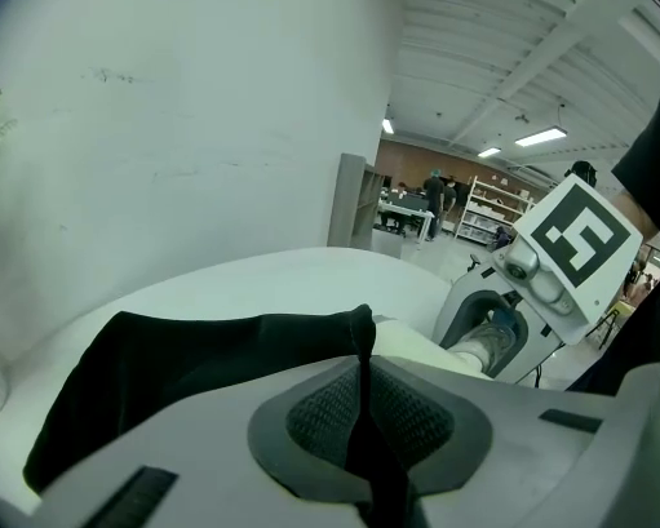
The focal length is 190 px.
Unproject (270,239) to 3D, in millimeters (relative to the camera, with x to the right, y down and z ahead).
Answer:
(-198, -81, 644)

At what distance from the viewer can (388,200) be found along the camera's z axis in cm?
352.4

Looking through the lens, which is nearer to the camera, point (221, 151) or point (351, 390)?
point (351, 390)

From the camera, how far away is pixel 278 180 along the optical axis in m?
0.584

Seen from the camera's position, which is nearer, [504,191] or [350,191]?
[350,191]

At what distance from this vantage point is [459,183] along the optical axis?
373.8cm

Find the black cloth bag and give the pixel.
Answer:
(182, 368)

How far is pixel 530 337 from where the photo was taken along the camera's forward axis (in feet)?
0.344

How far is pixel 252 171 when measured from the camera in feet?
1.549

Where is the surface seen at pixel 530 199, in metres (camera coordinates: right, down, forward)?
(4.741, -1.593, 3.116)

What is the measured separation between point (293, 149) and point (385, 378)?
2.253 ft

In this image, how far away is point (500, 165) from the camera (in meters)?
3.252

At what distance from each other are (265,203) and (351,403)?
576mm

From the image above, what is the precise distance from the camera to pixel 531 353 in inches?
3.98

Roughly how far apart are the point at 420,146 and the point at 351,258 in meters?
4.665

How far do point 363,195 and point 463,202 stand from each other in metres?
4.077

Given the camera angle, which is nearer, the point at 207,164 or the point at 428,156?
the point at 207,164

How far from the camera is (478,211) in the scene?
12.349ft
